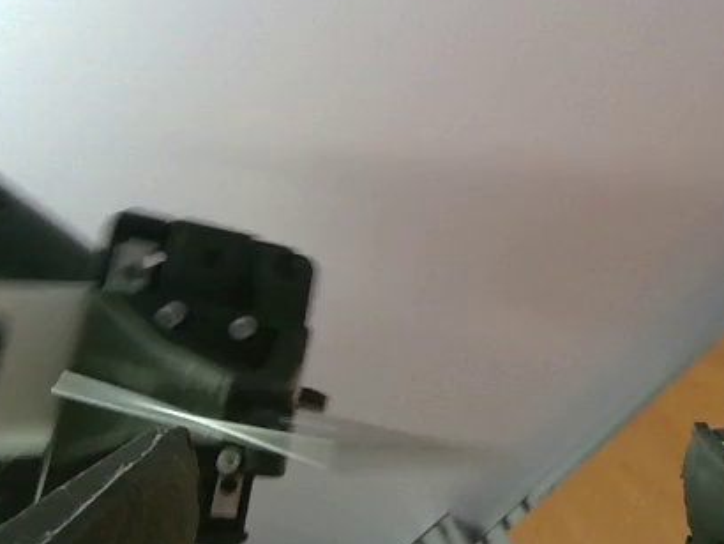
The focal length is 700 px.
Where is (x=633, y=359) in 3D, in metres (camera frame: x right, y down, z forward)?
(0.318, 0.103, 0.794)

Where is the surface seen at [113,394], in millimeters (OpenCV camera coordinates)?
(-63, 31, 188)

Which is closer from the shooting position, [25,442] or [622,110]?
[25,442]

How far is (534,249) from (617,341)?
0.16 meters

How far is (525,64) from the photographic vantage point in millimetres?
657

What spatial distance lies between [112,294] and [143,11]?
44.1 cm

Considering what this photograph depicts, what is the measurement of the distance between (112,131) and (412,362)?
1.192 ft

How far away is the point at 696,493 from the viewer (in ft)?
0.29

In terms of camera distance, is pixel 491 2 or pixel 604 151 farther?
pixel 604 151

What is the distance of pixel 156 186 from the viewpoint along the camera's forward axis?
24.45 inches

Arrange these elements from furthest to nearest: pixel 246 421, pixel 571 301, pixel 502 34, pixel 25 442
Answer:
pixel 571 301
pixel 502 34
pixel 25 442
pixel 246 421

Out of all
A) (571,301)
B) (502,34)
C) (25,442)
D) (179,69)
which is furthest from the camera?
(571,301)

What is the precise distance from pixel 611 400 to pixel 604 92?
36.0 cm

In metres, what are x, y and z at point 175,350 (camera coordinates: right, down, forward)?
(-0.046, 0.019, 0.181)

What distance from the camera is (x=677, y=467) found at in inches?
25.76

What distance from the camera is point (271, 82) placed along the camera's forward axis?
2.012 ft

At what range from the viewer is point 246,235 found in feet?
0.80

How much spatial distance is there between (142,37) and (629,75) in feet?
1.54

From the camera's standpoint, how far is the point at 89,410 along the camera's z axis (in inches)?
7.66

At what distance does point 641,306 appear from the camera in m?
0.77

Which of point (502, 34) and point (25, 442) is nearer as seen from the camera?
point (25, 442)

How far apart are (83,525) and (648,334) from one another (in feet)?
2.64

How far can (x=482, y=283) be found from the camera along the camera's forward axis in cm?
72.2
